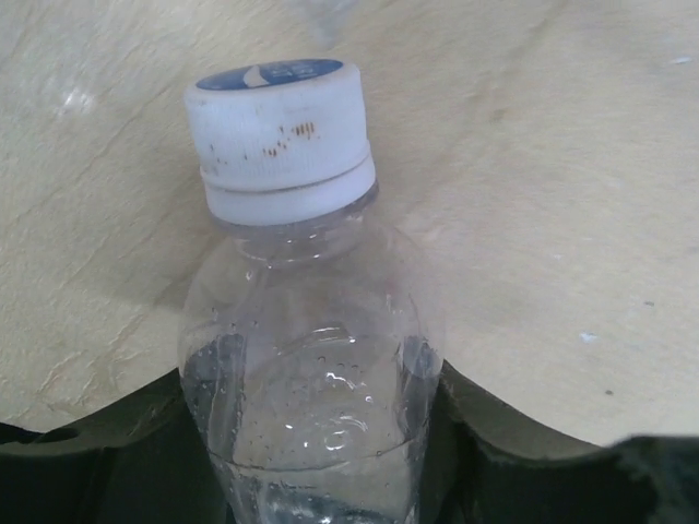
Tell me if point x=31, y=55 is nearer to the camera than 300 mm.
yes
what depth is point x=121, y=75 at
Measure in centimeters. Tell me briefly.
Measured from the camera, point x=121, y=75 is 11.6 cm away.
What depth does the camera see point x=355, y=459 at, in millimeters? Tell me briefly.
The range from the camera to point x=355, y=459 is 107 mm.
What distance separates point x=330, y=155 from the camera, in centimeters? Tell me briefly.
The z-distance from the camera to point x=330, y=155 is 10.0 cm.
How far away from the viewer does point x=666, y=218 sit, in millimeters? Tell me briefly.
The depth of point x=666, y=218 is 155 mm.
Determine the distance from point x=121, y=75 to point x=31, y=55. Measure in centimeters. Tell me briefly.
The actual distance between point x=121, y=75 and point x=31, y=55 is close to 2.1 cm.
